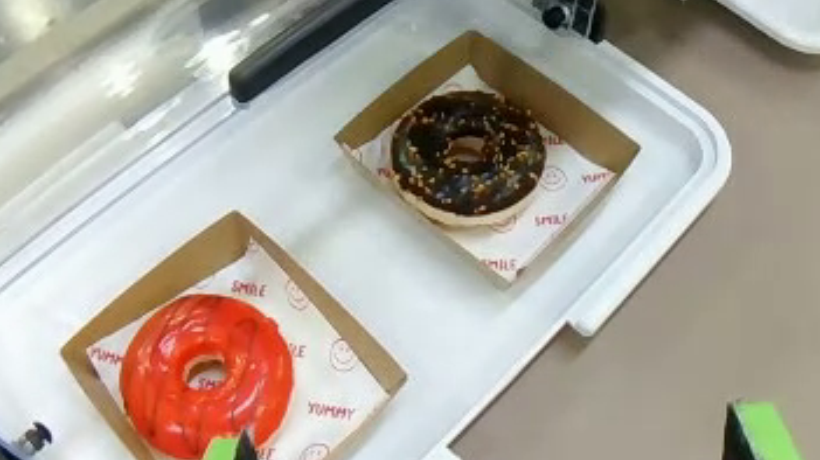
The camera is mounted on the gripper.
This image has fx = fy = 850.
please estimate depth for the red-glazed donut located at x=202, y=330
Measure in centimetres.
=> ~42 cm.
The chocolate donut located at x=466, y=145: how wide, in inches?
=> ~4 in.
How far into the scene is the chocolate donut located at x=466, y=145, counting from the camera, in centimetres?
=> ~51 cm.
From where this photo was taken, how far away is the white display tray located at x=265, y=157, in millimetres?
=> ~523 mm.
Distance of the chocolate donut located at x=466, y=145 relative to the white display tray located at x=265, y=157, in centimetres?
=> ~13 cm.
